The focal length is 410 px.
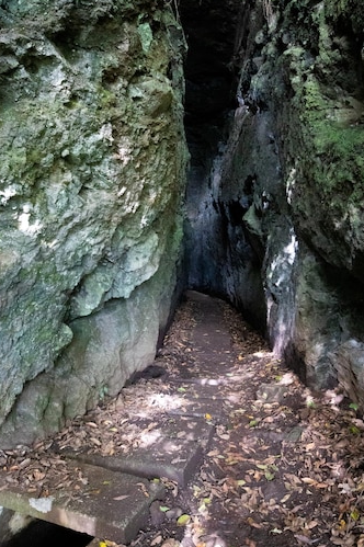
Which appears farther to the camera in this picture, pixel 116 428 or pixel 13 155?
pixel 116 428

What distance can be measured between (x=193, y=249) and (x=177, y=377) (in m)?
12.7

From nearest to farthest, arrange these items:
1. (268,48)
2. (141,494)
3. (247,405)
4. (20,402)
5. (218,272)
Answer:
(141,494) < (20,402) < (247,405) < (268,48) < (218,272)

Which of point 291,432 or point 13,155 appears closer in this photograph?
point 13,155

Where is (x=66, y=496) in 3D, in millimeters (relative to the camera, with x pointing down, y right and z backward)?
(1874, -972, -3542)

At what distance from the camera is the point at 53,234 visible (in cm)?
428

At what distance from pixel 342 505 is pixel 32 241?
3.72 metres

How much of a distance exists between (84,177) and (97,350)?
2154 mm

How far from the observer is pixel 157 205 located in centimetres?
568

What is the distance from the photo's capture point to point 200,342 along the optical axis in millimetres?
8941

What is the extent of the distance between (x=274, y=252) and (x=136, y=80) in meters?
3.91

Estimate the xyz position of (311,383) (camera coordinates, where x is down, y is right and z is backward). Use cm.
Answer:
(143, 171, -532)

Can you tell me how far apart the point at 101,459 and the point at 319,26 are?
6071mm

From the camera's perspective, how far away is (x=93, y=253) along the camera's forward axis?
15.7ft

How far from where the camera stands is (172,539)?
336cm

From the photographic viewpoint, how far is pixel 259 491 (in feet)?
12.8

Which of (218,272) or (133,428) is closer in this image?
(133,428)

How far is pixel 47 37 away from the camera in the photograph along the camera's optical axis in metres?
4.04

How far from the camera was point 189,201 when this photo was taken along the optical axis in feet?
64.4

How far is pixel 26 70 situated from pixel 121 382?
3.91 m

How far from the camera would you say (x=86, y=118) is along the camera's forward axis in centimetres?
438

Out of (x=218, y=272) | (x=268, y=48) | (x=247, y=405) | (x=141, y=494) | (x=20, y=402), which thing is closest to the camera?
(x=141, y=494)

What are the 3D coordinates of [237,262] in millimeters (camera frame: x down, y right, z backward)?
(-340, 1690, -12278)
